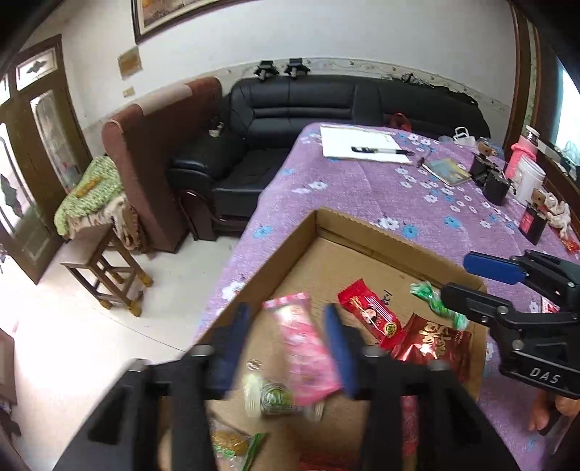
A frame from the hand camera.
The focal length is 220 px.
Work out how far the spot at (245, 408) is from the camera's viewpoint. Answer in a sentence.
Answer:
The spot at (245, 408) has a depth from the camera of 13.5 centimeters.
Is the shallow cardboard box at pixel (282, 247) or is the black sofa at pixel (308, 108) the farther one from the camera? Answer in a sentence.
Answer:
Out of the shallow cardboard box at pixel (282, 247) and the black sofa at pixel (308, 108), the one further from the camera is the black sofa.
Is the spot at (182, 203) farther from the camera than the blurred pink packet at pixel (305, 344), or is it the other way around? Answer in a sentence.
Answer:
Seen from the camera, of the spot at (182, 203) and the blurred pink packet at pixel (305, 344) the further one is the spot at (182, 203).
